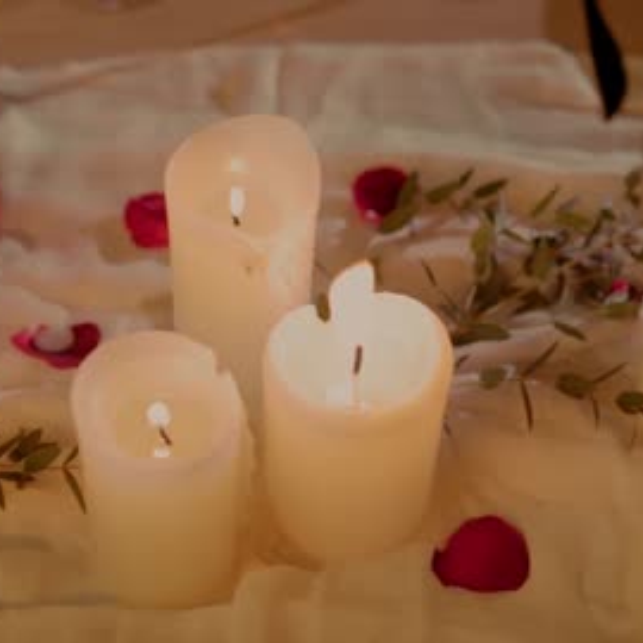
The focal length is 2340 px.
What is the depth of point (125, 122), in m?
1.14
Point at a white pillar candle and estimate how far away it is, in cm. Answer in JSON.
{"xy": [241, 236], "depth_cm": 94.2}
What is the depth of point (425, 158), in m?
1.11
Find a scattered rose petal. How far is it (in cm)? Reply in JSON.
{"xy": [484, 558], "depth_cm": 93.5}
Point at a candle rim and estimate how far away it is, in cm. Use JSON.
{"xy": [382, 408], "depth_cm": 89.2}
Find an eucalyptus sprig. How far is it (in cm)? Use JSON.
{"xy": [544, 275], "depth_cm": 102.0}
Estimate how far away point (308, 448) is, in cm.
90.6
